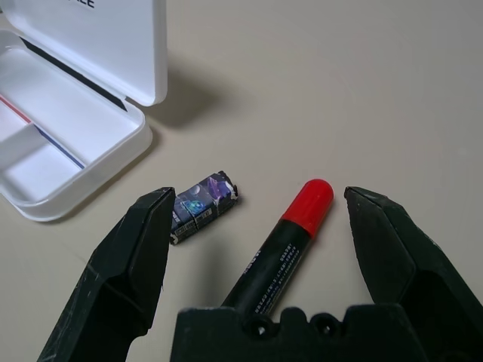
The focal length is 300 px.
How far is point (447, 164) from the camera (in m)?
0.168
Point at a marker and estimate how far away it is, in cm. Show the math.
Location: (283, 245)
Edges: (267, 238), (300, 260)
Size in pixels = √((300 − 267)² + (260 − 238)²) = 40 px
Physical size ≈ 1.7 cm
Distance from the camera = focal length × physical size / size in pixels = 300 × 1.7 / 40 = 12.8 cm
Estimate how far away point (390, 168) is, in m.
0.167
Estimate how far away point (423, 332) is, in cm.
7.5
